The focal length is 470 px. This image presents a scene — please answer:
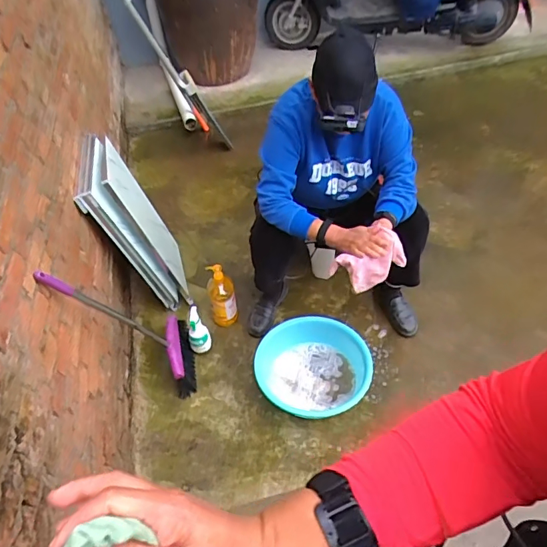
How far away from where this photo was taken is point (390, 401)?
1.594 meters

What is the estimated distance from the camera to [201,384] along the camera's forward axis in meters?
1.634

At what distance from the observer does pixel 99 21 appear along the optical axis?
75.25 inches

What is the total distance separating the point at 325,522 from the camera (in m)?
0.324

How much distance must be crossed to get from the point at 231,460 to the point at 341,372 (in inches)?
18.83

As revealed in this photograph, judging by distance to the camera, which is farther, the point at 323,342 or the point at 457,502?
the point at 323,342

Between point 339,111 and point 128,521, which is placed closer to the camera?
point 128,521

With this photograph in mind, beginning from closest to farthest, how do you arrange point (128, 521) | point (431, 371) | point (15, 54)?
point (128, 521) < point (15, 54) < point (431, 371)

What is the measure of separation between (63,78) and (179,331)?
0.855 m

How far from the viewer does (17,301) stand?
86.4 centimetres

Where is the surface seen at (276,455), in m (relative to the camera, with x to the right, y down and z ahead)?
(0.009, 0.558, 1.452)

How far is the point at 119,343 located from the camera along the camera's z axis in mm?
1548

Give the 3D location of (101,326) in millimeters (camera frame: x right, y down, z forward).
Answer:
(-493, 152, 1359)

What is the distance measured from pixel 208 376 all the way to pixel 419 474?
1372 millimetres

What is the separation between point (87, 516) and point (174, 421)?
1301mm

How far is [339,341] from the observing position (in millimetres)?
1662

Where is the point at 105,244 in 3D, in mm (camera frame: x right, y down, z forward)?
(-524, -91, 1477)

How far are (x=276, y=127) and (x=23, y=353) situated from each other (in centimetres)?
77.9

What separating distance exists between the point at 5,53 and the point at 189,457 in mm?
1163

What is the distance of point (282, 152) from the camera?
1249 millimetres

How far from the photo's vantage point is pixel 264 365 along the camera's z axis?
5.304 feet

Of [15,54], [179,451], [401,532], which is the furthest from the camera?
[179,451]
